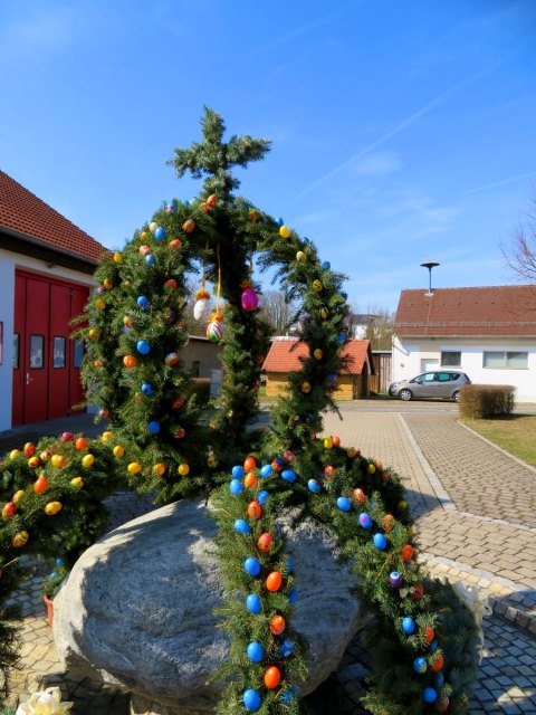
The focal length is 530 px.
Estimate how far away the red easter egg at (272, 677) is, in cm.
192.2
